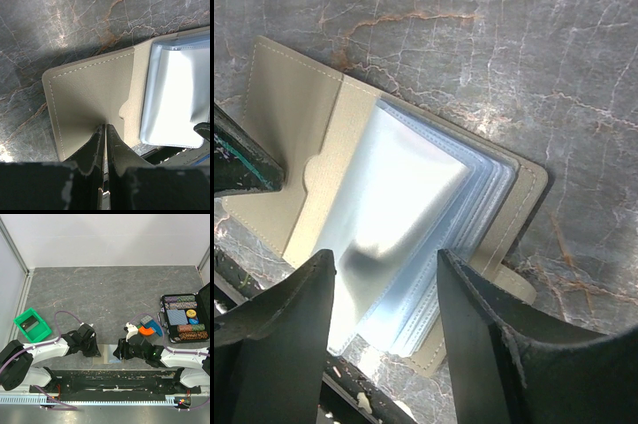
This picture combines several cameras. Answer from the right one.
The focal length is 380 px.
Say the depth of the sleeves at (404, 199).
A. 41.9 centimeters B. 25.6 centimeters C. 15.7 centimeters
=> C
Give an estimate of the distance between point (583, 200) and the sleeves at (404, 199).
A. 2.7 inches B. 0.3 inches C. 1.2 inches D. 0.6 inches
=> A
